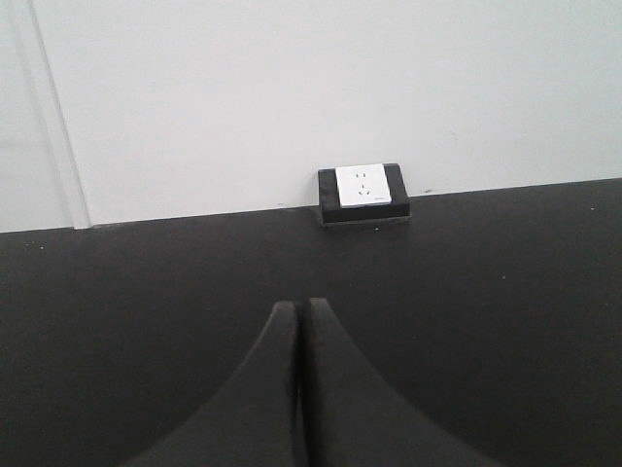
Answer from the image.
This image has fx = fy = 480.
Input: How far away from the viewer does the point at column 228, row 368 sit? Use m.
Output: Close to 0.478 m.
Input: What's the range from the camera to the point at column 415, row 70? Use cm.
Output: About 79.0 cm.
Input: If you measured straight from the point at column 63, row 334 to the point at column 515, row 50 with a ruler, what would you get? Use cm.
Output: I get 77.8 cm.
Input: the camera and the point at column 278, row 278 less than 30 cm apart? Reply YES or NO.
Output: NO.
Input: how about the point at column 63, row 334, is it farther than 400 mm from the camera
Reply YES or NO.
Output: YES.
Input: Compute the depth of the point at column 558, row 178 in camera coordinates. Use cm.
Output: Depth: 87.3 cm.
